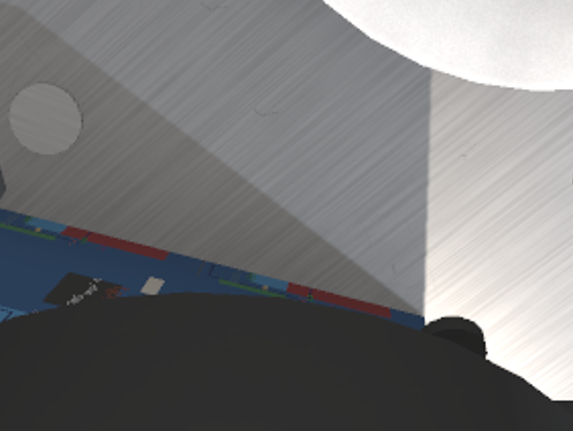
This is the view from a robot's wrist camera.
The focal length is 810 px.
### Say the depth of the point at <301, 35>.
Approximately 26.4 cm

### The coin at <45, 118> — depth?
Approximately 28.0 cm

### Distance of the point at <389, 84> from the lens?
Approximately 26.6 cm

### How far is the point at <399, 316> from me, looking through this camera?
Approximately 28.7 cm

